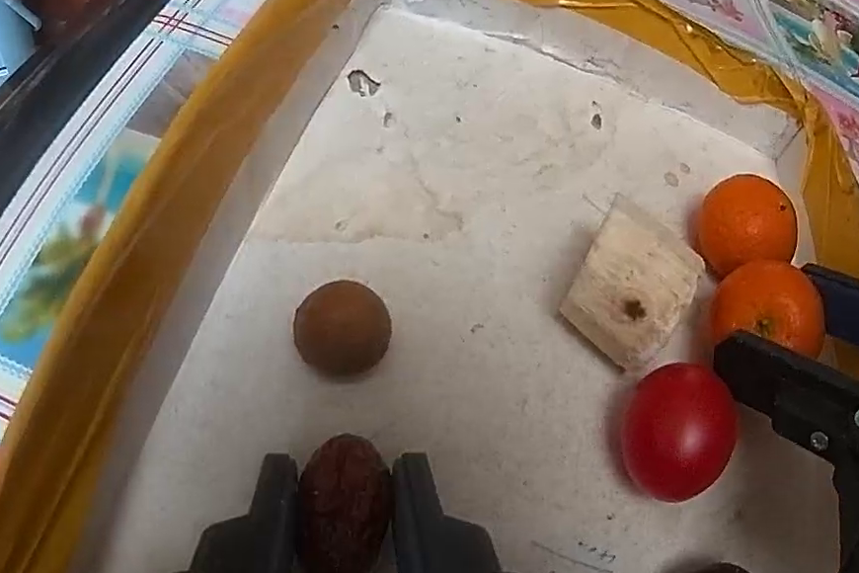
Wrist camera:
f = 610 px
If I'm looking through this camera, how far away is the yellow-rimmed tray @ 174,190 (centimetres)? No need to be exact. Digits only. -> 12
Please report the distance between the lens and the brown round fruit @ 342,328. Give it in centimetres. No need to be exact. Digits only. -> 13
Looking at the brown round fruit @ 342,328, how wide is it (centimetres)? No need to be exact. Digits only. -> 2
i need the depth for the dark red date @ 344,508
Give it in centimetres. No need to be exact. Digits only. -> 11
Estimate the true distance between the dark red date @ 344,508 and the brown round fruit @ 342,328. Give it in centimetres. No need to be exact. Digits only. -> 4
